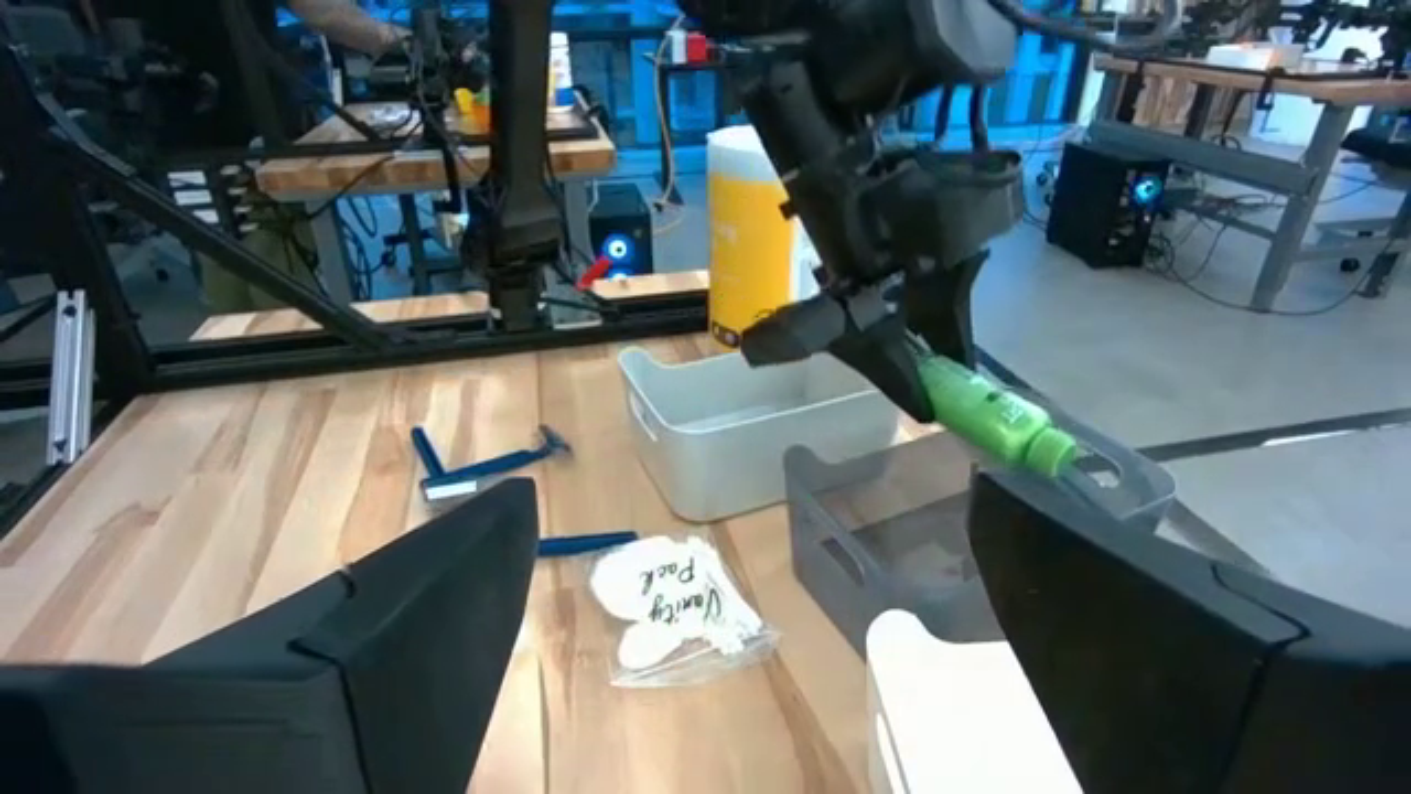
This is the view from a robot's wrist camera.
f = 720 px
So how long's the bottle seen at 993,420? About 0.086 metres.
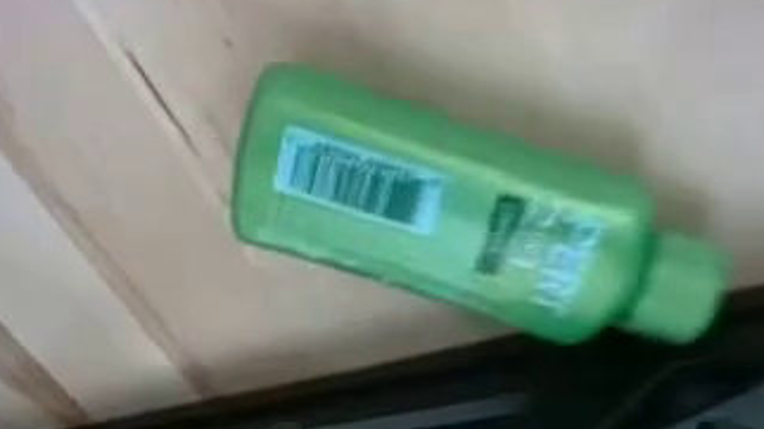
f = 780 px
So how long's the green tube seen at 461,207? About 0.101 metres.
